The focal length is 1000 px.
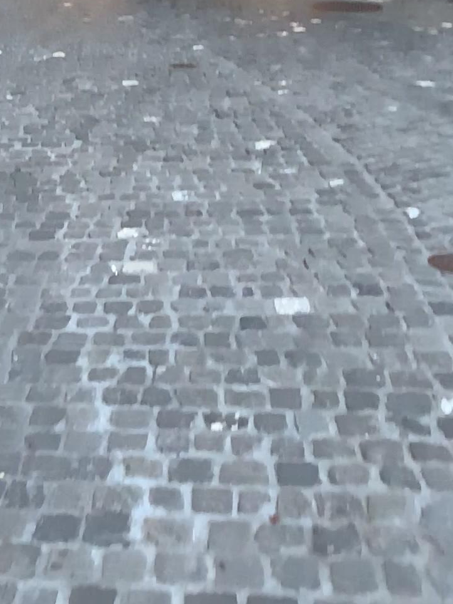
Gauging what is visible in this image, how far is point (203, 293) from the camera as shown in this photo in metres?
3.15

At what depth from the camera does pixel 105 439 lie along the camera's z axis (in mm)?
2364

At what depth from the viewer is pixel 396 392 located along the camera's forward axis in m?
2.60

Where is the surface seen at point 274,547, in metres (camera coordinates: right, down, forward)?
(0.09, 0.48, 2.03)

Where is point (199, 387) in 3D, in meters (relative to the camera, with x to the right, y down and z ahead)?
(-0.07, 0.22, 2.61)

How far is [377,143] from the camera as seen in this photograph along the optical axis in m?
4.84

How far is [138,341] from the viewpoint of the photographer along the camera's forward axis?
284 centimetres

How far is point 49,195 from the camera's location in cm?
398

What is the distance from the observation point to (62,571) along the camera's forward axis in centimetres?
193

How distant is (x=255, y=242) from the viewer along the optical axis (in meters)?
3.57

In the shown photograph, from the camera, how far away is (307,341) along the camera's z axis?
2862 mm
